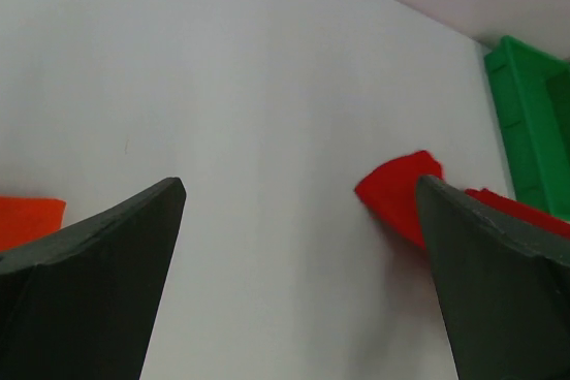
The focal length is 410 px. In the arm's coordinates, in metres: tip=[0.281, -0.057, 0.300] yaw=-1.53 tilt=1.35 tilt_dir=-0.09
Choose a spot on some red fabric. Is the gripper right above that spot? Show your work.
Red fabric: at (3, 222)
Going straight down, the gripper lands at: (148, 262)
Error right in the picture ≈ -0.115 m
Error up in the picture ≈ 0.021 m
Picture right, in the arm's axes = (cos(yaw), sin(yaw)) = (cos(-1.53), sin(-1.53)) = (0.041, -0.999)
Picture up, in the arm's axes = (-sin(yaw), cos(yaw)) = (0.999, 0.041)
Move = error right · picture right + error up · picture up = -0.115 · (0.041, -0.999) + 0.021 · (0.999, 0.041) = (0.016, 0.116) m
Target = tip + move = (0.281, -0.057) + (0.016, 0.116) = (0.297, 0.059) m
Length of the move = √(0.016² + 0.116²) = 0.117 m
Lined up (within 0.02 m)? 0.117 ≥ 0.02, so no
